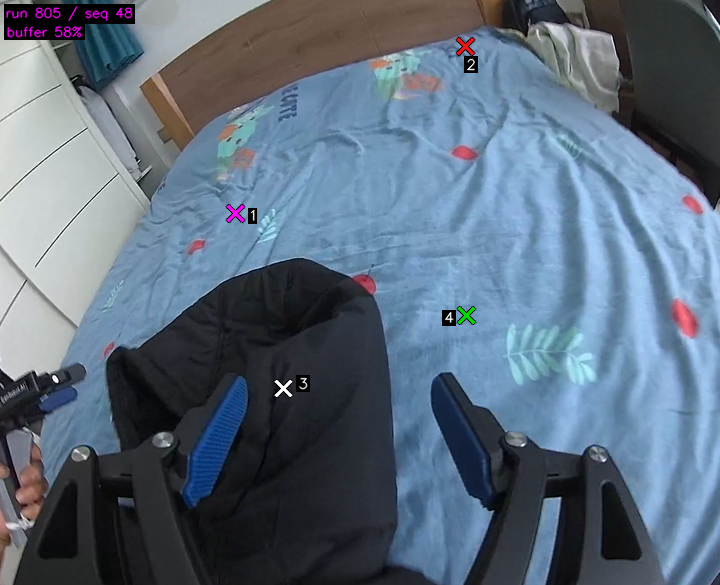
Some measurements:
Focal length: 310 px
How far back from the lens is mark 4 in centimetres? 27.8 cm
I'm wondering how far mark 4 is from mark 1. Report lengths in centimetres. 51.9 cm
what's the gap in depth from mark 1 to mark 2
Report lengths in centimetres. 10.9 cm
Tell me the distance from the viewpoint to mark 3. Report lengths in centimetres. 16.0 cm
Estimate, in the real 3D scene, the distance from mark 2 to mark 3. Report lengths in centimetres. 106.2 cm
